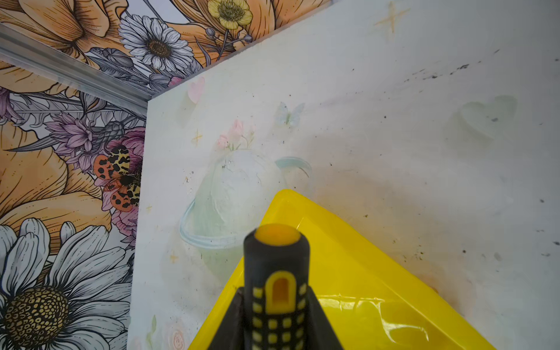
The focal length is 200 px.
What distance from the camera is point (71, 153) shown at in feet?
1.389

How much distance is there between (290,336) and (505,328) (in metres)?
0.207

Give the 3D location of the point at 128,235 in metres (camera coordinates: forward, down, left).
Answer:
(0.501, 0.132, 0.376)

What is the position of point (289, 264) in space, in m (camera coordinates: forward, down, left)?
(0.066, 0.027, -0.005)

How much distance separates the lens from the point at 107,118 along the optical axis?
1.567 ft

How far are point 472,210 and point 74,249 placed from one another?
0.662m

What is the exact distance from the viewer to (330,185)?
9.41 inches

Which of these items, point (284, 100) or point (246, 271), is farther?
point (284, 100)

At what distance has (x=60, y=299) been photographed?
1.303 ft

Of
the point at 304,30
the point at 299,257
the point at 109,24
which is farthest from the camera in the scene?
the point at 109,24

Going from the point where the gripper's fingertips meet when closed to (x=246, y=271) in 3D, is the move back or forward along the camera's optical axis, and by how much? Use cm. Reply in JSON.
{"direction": "back", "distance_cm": 2.3}

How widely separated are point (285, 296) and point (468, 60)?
258mm

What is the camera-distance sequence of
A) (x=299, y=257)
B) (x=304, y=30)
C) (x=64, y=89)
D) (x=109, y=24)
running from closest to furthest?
(x=299, y=257) < (x=304, y=30) < (x=109, y=24) < (x=64, y=89)

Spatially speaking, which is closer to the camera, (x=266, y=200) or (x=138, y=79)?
(x=266, y=200)

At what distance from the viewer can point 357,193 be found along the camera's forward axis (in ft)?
0.729

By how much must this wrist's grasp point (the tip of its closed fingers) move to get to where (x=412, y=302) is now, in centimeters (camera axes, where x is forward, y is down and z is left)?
(4.5, 3.1, -9.8)

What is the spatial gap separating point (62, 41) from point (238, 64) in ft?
1.042

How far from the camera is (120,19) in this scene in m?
0.301

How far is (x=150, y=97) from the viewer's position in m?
0.493

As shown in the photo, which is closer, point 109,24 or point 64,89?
point 109,24

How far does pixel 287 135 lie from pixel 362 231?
0.153 m

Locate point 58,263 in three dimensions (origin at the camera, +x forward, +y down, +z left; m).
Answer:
(0.398, 0.159, 0.443)

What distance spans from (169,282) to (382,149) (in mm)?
425

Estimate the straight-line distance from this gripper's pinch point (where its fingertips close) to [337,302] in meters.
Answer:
0.160

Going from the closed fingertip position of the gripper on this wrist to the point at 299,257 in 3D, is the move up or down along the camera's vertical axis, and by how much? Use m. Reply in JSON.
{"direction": "up", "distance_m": 0.026}

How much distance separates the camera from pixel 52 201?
0.399 meters

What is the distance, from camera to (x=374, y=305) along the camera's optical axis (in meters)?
0.198
